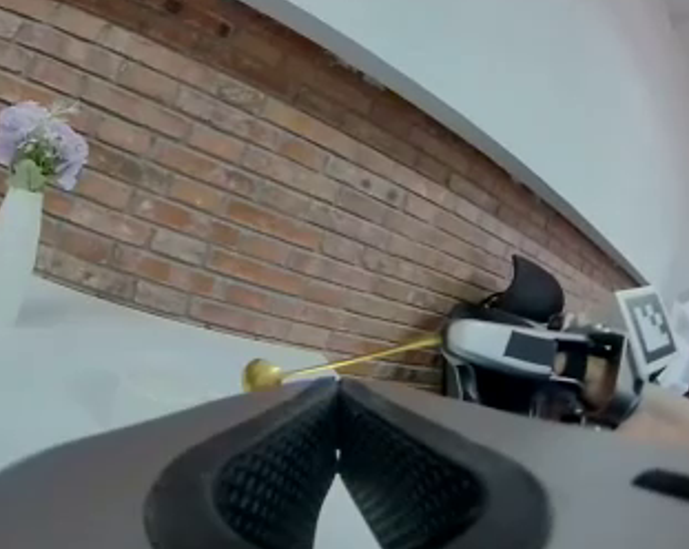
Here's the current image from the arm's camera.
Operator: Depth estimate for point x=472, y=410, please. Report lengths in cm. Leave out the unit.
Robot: 9.0
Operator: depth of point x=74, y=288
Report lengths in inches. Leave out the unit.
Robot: 23.6
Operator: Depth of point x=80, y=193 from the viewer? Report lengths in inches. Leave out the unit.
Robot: 21.8
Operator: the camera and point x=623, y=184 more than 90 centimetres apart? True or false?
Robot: true
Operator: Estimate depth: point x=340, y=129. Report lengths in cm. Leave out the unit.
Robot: 74.3
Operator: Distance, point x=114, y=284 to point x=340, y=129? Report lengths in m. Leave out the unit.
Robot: 0.618
